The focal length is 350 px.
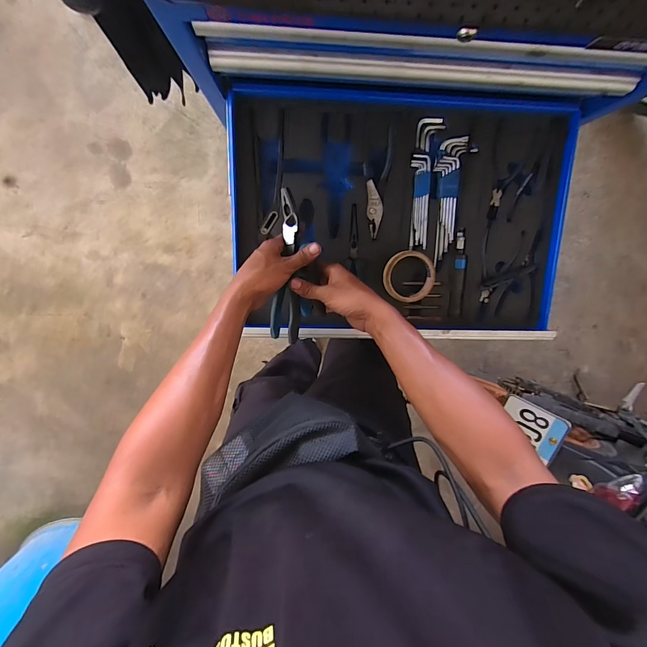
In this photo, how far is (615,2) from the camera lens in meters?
0.359

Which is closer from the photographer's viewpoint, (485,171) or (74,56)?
(485,171)

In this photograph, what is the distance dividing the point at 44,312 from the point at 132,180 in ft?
1.942

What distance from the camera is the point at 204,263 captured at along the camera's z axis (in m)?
1.321

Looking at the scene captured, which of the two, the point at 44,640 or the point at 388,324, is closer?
the point at 44,640

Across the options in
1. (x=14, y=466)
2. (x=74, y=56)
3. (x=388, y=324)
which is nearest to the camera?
(x=388, y=324)

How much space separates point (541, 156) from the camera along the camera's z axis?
0.618 meters

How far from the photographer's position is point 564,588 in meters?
0.217

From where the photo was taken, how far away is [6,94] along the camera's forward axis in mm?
1231

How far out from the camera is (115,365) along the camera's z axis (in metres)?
1.363

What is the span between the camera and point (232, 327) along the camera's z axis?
0.434m

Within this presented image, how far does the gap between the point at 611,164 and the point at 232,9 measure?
1577mm

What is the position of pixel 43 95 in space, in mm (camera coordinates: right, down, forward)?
(-989, -805, 1223)

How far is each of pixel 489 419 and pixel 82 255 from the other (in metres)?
1.471

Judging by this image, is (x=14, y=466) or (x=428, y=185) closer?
(x=428, y=185)

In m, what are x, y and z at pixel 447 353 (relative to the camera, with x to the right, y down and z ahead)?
(0.526, 0.127, 1.468)

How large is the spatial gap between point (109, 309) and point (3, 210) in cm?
50.7

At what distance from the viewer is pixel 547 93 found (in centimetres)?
53.3

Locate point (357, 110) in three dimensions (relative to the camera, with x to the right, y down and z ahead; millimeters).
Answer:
(57, -354, 574)

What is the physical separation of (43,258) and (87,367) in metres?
0.438

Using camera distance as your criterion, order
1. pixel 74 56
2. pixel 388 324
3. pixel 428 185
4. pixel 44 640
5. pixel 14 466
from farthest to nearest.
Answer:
pixel 14 466 > pixel 74 56 > pixel 428 185 > pixel 388 324 > pixel 44 640

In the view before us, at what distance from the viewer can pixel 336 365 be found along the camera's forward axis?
68.2 cm

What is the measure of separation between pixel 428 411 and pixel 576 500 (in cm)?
16.3
